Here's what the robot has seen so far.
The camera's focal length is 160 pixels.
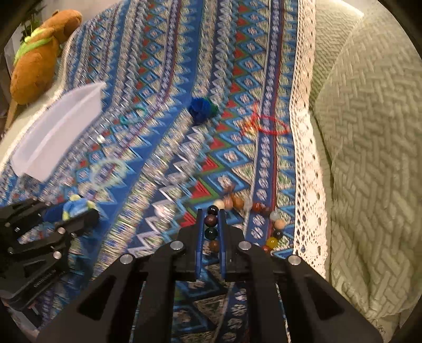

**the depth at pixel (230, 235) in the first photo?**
~0.083 meters

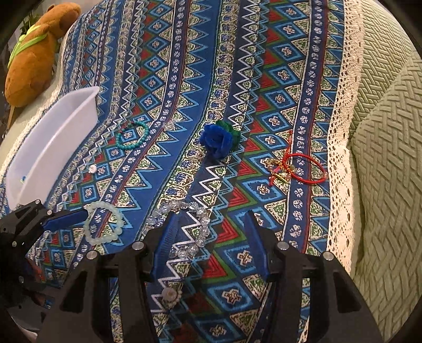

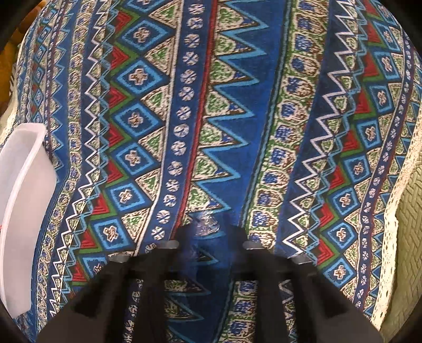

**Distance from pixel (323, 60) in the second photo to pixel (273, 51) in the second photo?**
~0.075 meters

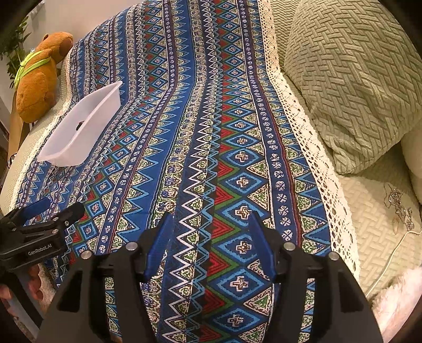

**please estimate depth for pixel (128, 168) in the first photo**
~0.194 meters

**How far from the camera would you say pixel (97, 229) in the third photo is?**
~0.113 meters

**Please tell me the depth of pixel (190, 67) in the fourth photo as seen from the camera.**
~0.359 meters

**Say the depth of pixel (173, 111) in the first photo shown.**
~0.268 meters

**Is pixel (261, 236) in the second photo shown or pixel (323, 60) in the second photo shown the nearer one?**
Pixel (261, 236) in the second photo shown

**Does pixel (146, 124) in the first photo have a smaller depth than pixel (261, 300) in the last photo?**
No

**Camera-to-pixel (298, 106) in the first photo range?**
~0.242 meters

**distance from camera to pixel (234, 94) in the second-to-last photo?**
~0.102 meters

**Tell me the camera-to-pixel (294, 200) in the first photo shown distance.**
~0.153 meters

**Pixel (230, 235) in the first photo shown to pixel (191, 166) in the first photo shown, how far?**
~0.120 meters

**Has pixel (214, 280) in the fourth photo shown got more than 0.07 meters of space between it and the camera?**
Yes

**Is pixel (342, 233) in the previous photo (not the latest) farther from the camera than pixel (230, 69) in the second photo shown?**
No

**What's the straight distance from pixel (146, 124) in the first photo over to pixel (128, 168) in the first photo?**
~0.096 meters

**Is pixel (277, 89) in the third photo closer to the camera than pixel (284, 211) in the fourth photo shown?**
Yes

